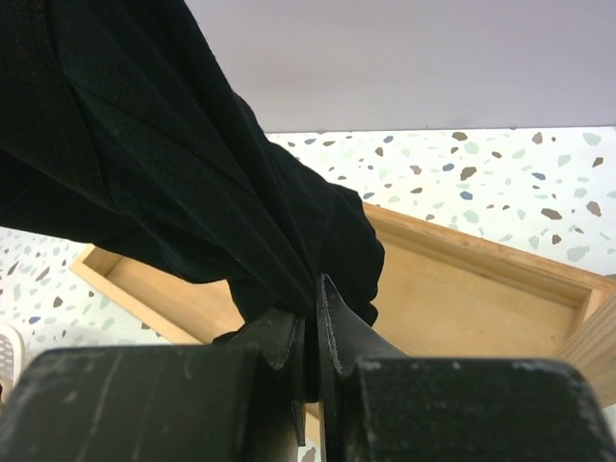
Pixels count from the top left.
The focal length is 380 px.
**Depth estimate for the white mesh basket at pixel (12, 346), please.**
Around 40.5 centimeters.

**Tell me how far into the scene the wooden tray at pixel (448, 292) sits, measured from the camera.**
About 39.7 centimeters.

